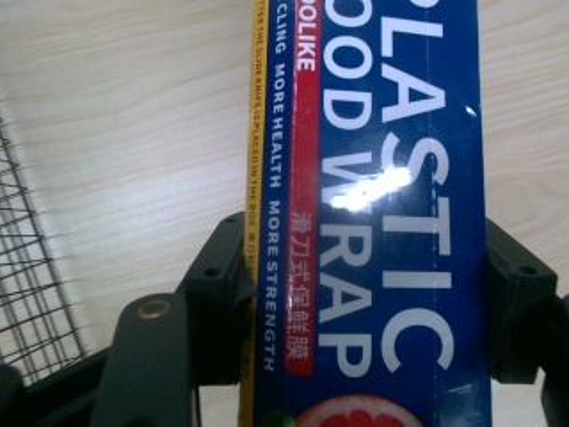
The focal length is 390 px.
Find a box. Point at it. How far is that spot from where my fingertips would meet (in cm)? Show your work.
Where the fingertips would meet: pixel (346, 239), depth ~ 11.4 cm
Box: pixel (367, 217), depth ~ 7.8 cm
Forward = object depth - fingertip depth = 7.8 - 11.4 = -3.6 cm
Right of the fingertips ~ 0.1 cm
Down from the fingertips ~ -0.7 cm
Straight-line distance = sqrt(forward**2 + right**2 + down**2) = sqrt((-3.6)**2 + 0.1**2 + (-0.7)**2) = 3.7 cm
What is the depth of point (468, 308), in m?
0.078
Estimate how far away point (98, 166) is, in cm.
20.9
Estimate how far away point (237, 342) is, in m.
0.074
